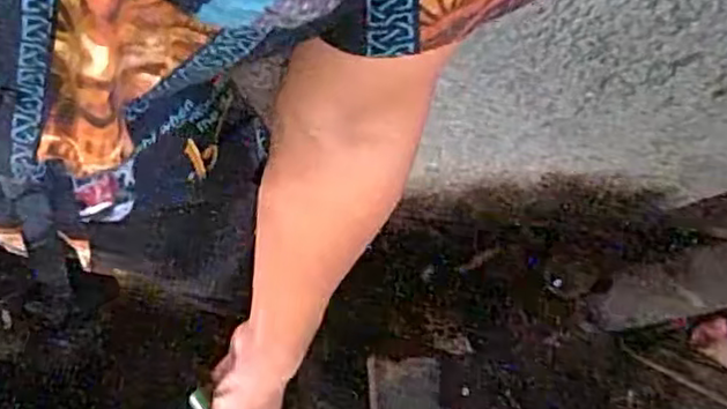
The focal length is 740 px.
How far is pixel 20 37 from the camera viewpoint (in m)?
0.285

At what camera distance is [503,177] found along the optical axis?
4.302 feet

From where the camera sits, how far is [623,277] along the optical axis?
146.7cm

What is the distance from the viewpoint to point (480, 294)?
1.413 meters

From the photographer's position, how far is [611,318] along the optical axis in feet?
4.791

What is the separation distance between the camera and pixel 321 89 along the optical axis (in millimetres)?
393

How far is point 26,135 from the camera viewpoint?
0.338 m

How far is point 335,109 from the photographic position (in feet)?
1.300

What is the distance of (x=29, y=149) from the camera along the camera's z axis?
13.50 inches
